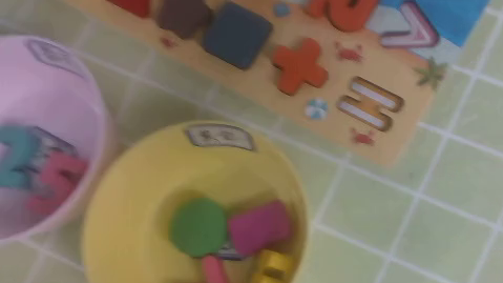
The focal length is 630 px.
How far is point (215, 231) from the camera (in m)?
0.372
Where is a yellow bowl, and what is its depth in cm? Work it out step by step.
Position in the image: (117, 250)
Endpoints: (99, 185), (292, 282)
Span in the image = sqrt((292 - 99)**2 + (282 - 185)**2) = 216 px
True span ~ 11.8 cm
Depth = focal length * true span / span in the image = 630 * 11.8 / 216 = 34.4 cm
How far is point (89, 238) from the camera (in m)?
0.344
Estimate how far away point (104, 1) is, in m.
0.420
